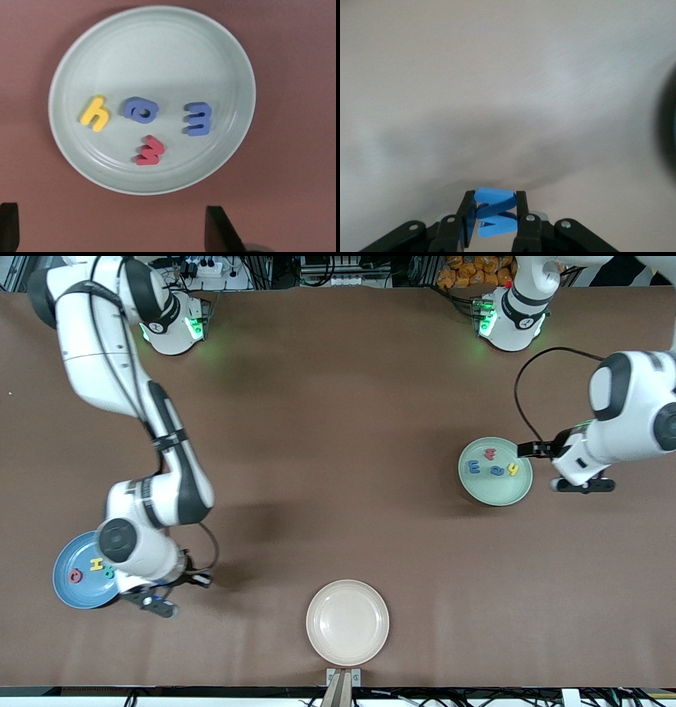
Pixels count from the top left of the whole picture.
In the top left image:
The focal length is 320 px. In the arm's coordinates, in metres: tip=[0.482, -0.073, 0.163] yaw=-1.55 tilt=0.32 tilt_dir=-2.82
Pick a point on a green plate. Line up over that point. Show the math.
Green plate: at (113, 42)
Where the gripper would land: (105, 99)
Error right in the picture ≈ 0.010 m
Error up in the picture ≈ 0.059 m
Picture right, in the arm's axes = (cos(yaw), sin(yaw)) = (cos(-1.55), sin(-1.55)) = (0.021, -1.000)
Picture up, in the arm's axes = (-sin(yaw), cos(yaw)) = (1.000, 0.021)
Move = error right × picture right + error up × picture up = 0.010 × (0.021, -1.000) + 0.059 × (1.000, 0.021) = (0.059, -0.009) m
Target = tip + move = (0.482, -0.073) + (0.059, -0.009) = (0.541, -0.082) m
Length of the move = √(0.059² + (-0.009)²) = 0.060 m
Lined up to begin with (within 0.02 m)? 0.060 ≥ 0.02, so no
